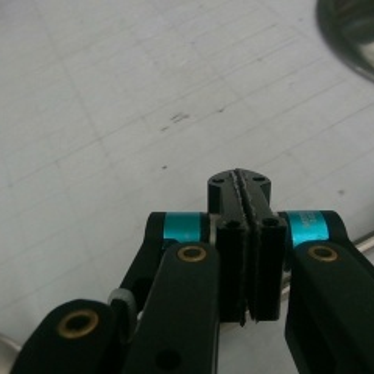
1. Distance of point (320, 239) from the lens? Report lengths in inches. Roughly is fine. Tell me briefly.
About 3 in from the camera.
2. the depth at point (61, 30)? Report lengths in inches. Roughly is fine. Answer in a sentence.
Its depth is about 9 in.
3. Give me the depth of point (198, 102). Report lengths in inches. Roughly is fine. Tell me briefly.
Around 7 in.
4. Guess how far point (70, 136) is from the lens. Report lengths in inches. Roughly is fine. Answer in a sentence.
I'd estimate 7 in.
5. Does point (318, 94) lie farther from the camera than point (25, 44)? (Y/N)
N
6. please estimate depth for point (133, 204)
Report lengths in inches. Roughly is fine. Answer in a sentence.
The camera is 6 in from point (133, 204).
